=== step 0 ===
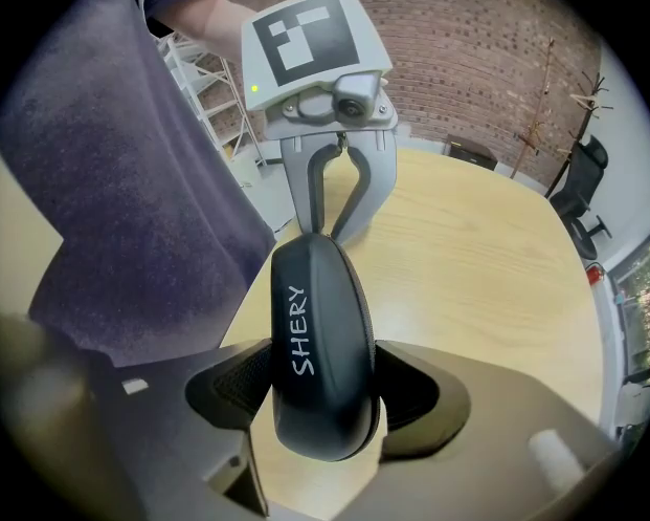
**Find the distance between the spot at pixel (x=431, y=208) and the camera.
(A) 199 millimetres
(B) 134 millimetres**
(A)

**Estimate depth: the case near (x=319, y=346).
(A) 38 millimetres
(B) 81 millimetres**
(B)

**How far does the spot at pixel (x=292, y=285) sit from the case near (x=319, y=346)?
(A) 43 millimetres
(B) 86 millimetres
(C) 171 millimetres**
(A)

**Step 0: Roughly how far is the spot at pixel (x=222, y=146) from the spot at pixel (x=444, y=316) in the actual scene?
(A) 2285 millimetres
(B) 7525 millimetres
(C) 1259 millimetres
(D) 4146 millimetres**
(A)

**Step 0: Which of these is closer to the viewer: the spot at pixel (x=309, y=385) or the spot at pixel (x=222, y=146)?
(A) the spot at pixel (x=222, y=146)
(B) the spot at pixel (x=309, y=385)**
(B)

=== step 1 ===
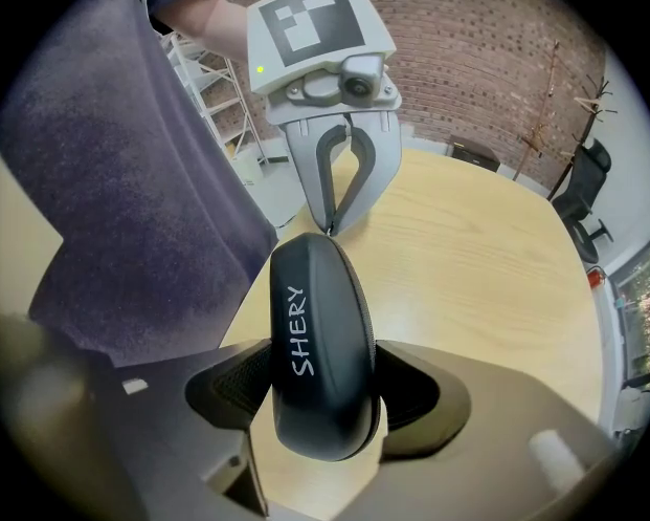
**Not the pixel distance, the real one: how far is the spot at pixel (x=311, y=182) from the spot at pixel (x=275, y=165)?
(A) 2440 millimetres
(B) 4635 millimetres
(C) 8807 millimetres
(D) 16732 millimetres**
(A)

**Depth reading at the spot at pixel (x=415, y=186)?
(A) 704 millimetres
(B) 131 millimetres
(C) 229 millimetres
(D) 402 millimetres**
(C)

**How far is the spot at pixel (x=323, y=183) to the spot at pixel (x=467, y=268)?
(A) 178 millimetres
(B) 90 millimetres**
(A)

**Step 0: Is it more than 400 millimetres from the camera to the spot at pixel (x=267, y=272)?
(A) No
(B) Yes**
(A)

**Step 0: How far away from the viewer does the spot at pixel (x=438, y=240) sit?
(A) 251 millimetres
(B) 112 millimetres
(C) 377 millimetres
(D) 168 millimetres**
(D)

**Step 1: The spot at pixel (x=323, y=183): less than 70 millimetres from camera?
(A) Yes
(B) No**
(B)

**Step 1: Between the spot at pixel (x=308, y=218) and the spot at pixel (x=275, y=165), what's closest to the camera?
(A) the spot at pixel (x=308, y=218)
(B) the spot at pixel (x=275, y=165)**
(A)

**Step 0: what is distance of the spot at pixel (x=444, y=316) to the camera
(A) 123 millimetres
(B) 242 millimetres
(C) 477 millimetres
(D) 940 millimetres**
(A)

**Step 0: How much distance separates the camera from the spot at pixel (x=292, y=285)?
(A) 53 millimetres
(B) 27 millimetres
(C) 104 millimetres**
(C)

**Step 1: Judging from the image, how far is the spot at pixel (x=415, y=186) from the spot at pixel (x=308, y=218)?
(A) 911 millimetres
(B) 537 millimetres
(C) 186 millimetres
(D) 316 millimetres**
(C)

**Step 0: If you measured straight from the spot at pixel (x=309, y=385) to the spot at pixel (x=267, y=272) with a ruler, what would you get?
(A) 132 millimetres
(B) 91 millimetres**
(A)

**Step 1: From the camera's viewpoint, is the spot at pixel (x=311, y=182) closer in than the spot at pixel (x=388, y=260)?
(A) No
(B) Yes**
(B)

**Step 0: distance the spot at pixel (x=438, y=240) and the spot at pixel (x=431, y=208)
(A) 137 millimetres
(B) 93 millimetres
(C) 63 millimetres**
(C)

